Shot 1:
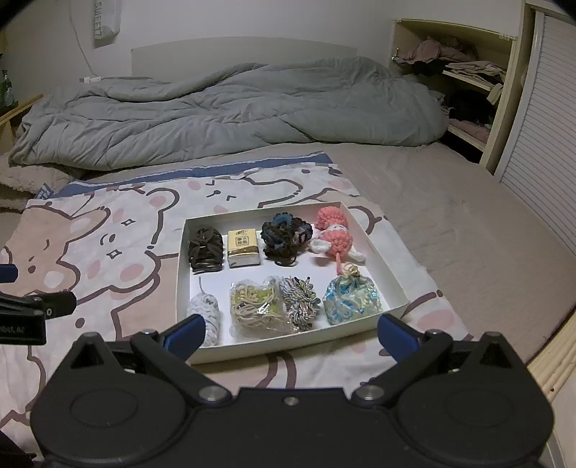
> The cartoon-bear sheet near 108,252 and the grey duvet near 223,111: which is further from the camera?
The grey duvet
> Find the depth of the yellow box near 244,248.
458 millimetres
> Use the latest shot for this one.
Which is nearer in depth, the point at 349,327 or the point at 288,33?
The point at 349,327
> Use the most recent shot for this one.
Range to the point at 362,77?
1077 millimetres
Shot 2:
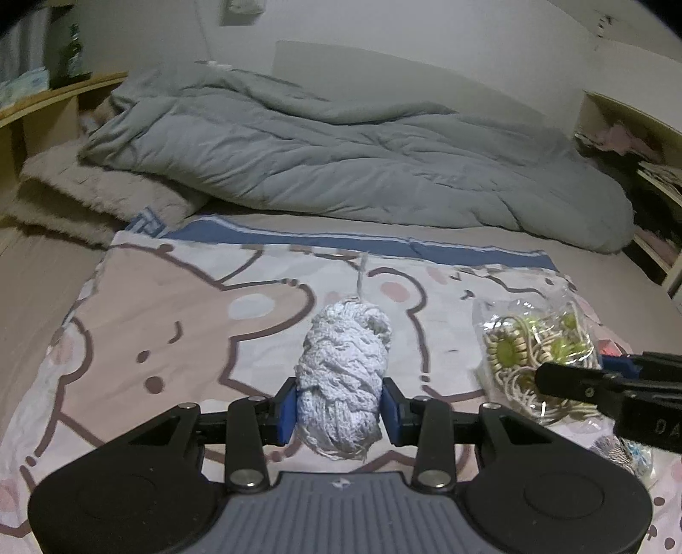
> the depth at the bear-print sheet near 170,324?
390 millimetres
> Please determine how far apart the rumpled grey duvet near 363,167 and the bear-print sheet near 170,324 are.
549 millimetres
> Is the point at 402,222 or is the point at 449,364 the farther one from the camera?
The point at 402,222
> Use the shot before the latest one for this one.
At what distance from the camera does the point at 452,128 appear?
1015 millimetres
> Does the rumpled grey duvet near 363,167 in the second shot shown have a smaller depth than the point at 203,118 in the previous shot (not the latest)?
Yes
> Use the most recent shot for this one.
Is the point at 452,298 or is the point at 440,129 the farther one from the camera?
The point at 440,129
